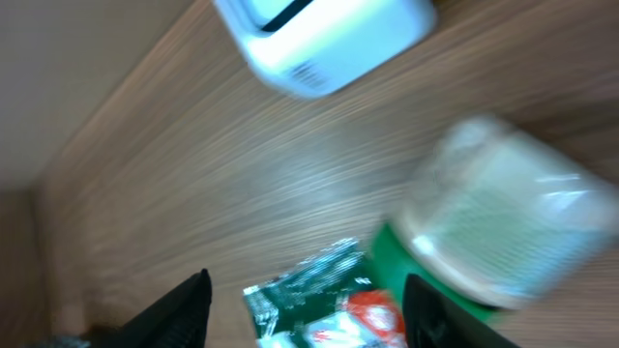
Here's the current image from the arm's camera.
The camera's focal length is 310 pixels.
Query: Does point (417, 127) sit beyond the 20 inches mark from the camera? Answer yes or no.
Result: No
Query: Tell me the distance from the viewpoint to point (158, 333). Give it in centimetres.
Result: Roughly 6.3 centimetres from the viewpoint.
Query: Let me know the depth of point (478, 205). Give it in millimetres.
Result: 125 millimetres from the camera.
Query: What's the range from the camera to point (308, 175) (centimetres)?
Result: That's 24.3 centimetres.
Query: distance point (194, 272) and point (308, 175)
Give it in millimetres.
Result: Around 188 millimetres, point to point.
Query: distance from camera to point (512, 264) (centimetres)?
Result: That's 11.7 centimetres.
